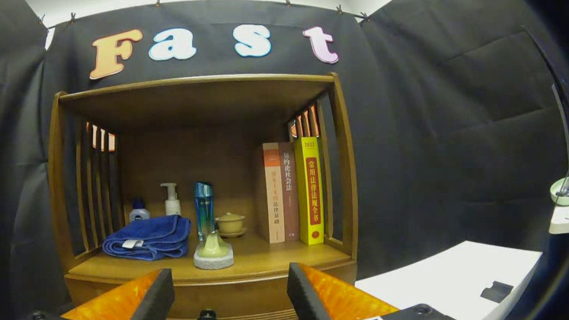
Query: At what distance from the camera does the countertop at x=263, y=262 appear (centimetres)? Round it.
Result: 45 centimetres.
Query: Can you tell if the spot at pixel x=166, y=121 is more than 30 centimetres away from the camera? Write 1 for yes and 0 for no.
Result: 1
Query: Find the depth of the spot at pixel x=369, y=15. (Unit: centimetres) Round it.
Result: 139 centimetres.
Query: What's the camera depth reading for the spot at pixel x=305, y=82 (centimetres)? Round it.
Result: 49 centimetres.
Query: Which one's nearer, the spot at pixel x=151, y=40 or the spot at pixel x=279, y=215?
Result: The spot at pixel x=279, y=215.
